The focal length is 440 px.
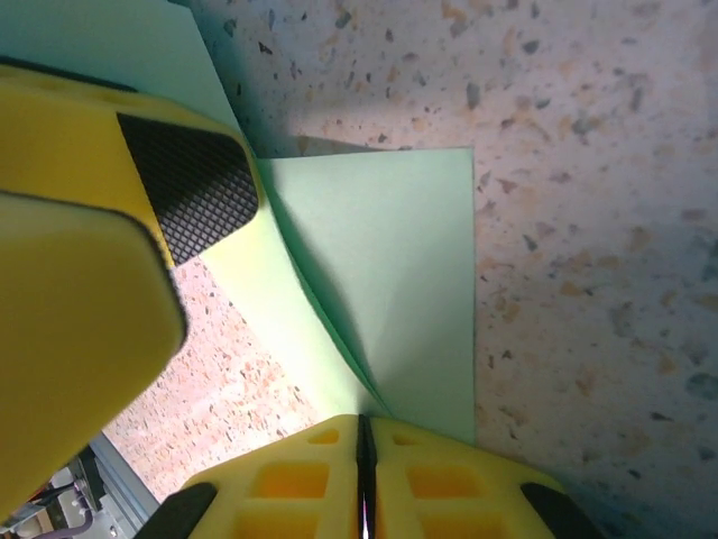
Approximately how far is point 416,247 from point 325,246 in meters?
0.020

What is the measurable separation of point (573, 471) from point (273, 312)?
0.068m

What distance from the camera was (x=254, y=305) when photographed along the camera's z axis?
0.109 metres

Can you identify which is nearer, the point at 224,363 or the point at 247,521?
the point at 247,521

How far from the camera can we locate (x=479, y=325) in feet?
0.223

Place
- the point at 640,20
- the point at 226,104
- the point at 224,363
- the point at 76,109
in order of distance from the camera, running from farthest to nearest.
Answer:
the point at 224,363, the point at 226,104, the point at 76,109, the point at 640,20

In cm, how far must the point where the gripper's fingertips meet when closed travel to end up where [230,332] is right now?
5.5

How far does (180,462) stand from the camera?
19.9 cm

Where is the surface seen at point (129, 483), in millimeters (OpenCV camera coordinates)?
(-162, 147, 305)

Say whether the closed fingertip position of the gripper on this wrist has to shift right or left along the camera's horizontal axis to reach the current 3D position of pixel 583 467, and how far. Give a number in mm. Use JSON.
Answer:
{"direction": "right", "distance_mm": 31}

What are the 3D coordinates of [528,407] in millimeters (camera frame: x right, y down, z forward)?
(25, 20, 66)

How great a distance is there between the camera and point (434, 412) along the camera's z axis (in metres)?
0.079

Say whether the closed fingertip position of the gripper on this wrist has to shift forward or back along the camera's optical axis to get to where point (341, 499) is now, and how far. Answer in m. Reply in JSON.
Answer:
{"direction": "back", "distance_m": 0.034}

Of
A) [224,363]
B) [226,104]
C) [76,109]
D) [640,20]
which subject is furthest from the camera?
[224,363]

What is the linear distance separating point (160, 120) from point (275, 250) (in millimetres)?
33

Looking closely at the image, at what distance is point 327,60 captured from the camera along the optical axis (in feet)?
0.240

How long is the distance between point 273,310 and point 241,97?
0.154 ft

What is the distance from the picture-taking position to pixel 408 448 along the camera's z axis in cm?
7.3

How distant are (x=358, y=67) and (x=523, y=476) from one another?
67 mm

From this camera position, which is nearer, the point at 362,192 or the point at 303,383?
the point at 362,192

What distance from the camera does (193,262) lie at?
5.10 inches

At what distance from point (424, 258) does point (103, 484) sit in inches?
16.79

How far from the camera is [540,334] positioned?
0.061m

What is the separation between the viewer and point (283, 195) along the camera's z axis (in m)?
0.088

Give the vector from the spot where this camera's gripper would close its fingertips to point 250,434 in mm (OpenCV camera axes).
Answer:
(-36, 16, 44)

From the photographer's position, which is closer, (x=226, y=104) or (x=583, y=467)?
(x=583, y=467)

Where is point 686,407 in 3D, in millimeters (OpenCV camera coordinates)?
(39, 16, 51)
